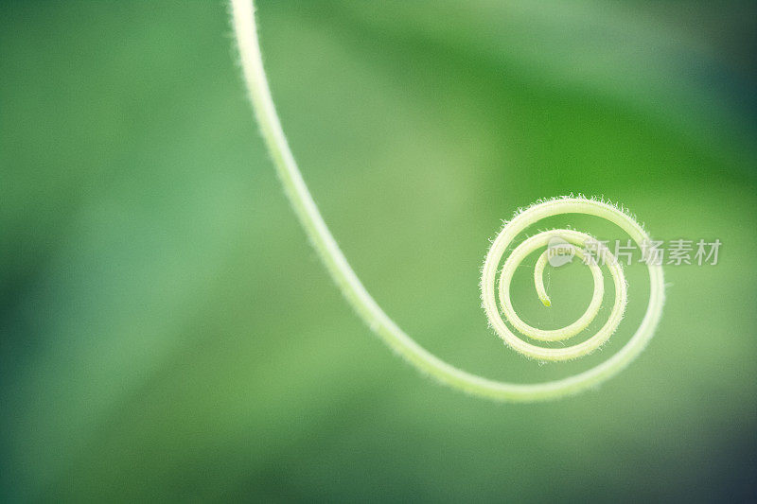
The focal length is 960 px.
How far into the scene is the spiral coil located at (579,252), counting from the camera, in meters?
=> It's 0.090 m away.
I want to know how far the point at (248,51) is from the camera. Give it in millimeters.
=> 83 mm or so.
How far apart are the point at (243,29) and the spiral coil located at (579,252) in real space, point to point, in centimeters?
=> They're about 3.7 cm apart.
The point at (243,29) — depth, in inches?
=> Roughly 3.3 in from the viewpoint.
